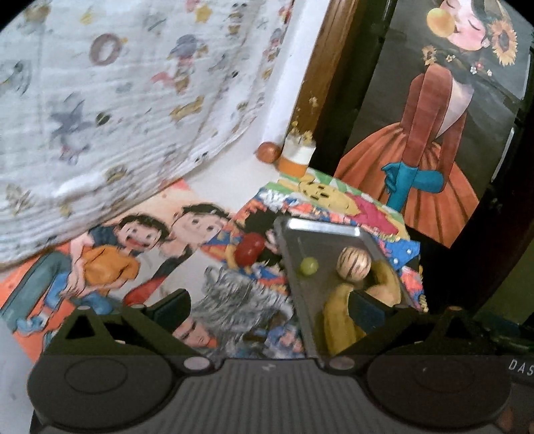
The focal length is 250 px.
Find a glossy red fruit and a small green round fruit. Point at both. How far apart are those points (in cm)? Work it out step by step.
Glossy red fruit: at (248, 251), depth ≈ 31.7 cm
Small green round fruit: at (308, 266), depth ≈ 34.4 cm
Difference across the image ≈ 8.5 cm
Depth difference = 34.4 − 31.7 = 2.7 cm
Distance = √(difference across the image² + depth difference²) = √(8.5² + 2.7²) = 8.9 cm
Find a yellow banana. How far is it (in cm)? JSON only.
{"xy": [337, 317], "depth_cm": 25.9}
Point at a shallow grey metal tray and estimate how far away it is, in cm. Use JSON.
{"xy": [302, 233], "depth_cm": 43.7}
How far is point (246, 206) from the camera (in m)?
0.46
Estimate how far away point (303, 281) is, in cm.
33.8
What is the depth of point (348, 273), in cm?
34.3
